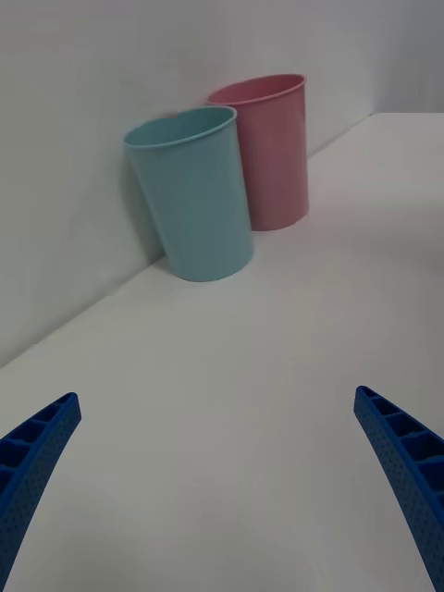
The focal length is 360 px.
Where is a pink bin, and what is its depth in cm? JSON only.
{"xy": [268, 153], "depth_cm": 57.7}
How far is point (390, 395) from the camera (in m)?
0.37
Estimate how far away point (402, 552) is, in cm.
27.4
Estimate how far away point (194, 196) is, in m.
0.50
